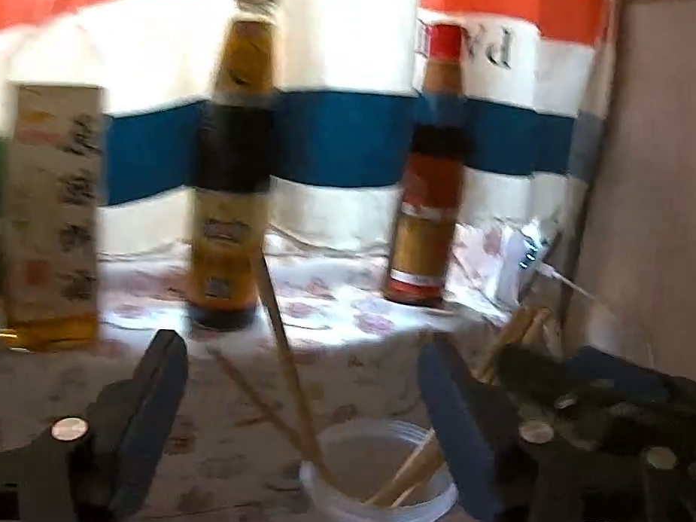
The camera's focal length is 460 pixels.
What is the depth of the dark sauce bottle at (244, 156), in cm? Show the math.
Physical span: about 5.2 cm
Edge pixels: (196, 153), (272, 159)
Apparent span = sqrt((272 - 196)^2 + (159 - 153)^2) = 76 px
Depth = focal length * physical span / apparent span = 460 * 5.2 / 76 = 31.5 cm
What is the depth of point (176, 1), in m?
0.28
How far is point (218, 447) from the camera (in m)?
0.30
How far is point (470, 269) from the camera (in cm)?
48.0
